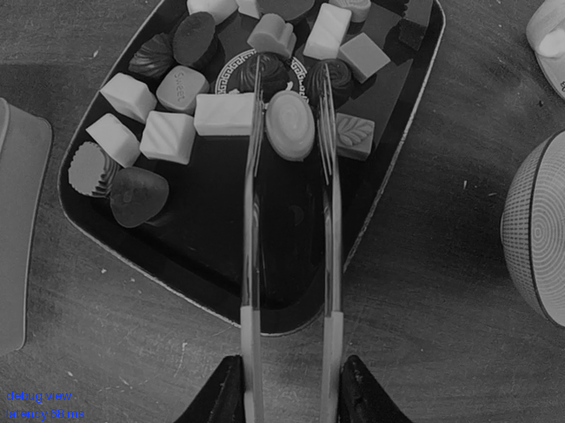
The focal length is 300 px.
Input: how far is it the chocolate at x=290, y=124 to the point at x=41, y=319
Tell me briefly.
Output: Estimated: 214 millimetres.
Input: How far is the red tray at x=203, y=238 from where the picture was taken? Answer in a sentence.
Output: I'd estimate 158 millimetres.
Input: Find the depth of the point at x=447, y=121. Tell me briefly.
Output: About 167 millimetres.
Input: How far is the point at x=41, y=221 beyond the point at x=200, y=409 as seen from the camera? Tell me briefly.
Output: Just about 98 millimetres.
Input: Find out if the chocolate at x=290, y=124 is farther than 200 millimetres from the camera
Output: no
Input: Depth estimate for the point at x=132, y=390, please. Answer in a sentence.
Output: I'd say 153 millimetres.
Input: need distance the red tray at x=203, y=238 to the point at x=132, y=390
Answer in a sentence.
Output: I'd say 117 millimetres.
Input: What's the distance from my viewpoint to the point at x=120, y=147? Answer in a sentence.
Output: I'd estimate 138 millimetres.
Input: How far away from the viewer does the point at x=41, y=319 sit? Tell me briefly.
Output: Depth: 154 millimetres.
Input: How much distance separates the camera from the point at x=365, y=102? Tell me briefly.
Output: About 165 millimetres.
